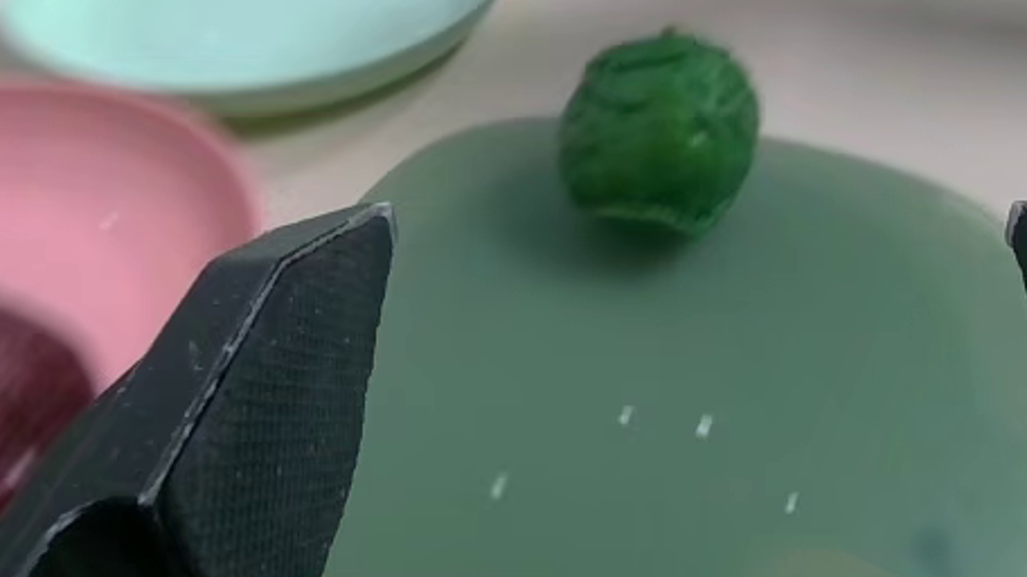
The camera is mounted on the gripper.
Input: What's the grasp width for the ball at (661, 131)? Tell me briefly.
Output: Approximately 2.1 inches.
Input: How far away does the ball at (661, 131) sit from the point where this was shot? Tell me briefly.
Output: 9.0 inches or so.
